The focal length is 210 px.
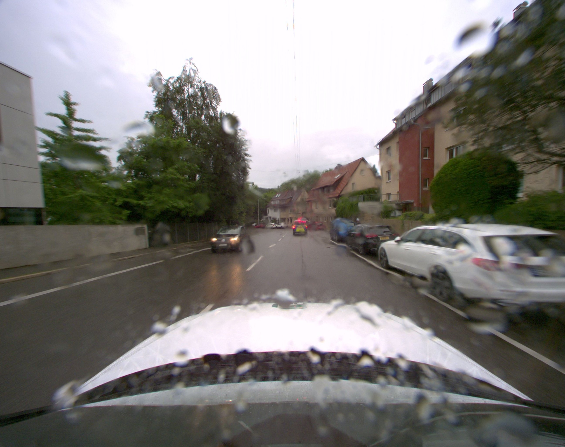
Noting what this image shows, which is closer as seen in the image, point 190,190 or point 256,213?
point 190,190

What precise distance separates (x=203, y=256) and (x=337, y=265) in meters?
6.76

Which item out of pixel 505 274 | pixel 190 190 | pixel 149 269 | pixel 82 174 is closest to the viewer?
pixel 505 274

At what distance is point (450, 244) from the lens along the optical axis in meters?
4.05

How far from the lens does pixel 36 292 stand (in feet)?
16.4

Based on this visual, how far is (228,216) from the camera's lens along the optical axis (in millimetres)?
27641

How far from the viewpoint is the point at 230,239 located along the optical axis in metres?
12.0

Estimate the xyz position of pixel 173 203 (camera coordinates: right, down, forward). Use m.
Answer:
(-7.77, -1.29, 14.50)

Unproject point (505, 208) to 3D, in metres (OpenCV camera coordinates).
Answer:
(6.89, -0.43, 6.65)

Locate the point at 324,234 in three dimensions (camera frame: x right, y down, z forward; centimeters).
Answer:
(465, 147, 2588)

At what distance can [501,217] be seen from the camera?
270 inches

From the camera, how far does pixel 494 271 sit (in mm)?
3252

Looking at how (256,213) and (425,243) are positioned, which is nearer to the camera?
(425,243)

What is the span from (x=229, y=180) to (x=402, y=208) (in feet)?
54.6

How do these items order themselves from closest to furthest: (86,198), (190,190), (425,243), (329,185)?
(425,243)
(86,198)
(190,190)
(329,185)

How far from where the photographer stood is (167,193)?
14.5 metres

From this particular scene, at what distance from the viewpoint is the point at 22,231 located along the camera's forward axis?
739cm

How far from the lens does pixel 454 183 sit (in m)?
8.26

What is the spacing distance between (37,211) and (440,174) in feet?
57.4

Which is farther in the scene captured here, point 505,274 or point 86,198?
point 86,198

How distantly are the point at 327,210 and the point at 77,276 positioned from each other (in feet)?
122

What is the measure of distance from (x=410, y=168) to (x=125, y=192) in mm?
22935

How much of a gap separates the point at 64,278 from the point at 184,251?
620 cm
